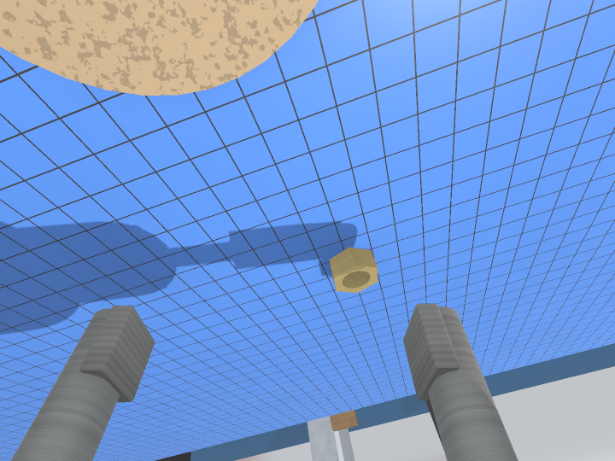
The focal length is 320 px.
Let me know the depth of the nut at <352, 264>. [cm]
13.5

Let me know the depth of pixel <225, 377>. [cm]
22.3

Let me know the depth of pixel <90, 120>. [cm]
8.6

